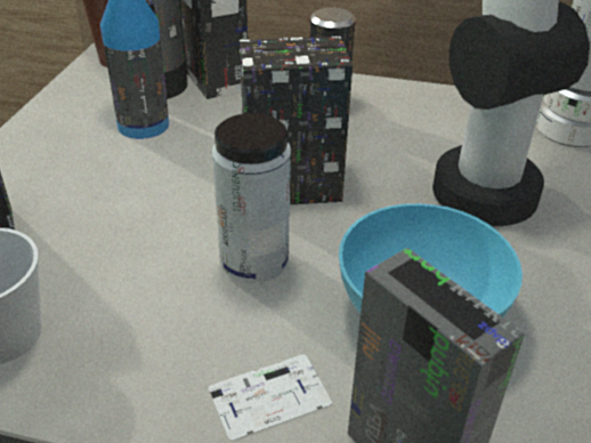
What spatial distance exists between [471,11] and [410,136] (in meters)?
0.407

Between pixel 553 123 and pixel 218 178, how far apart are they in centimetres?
46.0

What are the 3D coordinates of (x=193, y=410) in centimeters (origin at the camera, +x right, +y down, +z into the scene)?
(-8.0, 14.7, 53.8)

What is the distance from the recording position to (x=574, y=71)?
0.636 m

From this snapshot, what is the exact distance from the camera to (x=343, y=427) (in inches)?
20.82

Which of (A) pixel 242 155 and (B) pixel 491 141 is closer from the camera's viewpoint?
(A) pixel 242 155

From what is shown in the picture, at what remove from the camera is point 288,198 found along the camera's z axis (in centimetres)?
60.6

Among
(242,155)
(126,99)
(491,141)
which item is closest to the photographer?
(242,155)

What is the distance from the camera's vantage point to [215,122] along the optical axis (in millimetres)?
868

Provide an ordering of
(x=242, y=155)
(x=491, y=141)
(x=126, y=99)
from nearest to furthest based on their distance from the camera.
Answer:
(x=242, y=155) → (x=491, y=141) → (x=126, y=99)

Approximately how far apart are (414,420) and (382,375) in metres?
0.034

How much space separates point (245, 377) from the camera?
562mm

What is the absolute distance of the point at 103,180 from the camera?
0.768 metres

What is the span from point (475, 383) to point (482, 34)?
0.361 meters

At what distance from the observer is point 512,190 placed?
0.709 m

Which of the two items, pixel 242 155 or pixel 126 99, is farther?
pixel 126 99

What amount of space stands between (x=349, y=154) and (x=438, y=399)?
44.9cm

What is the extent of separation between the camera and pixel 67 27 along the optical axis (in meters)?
1.750

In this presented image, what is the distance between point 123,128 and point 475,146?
41.7cm

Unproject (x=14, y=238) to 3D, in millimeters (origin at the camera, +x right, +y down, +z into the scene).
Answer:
(-236, 14, 574)

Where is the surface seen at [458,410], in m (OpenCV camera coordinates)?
(0.093, 0.108, 0.396)

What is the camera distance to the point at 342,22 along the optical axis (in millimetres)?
790
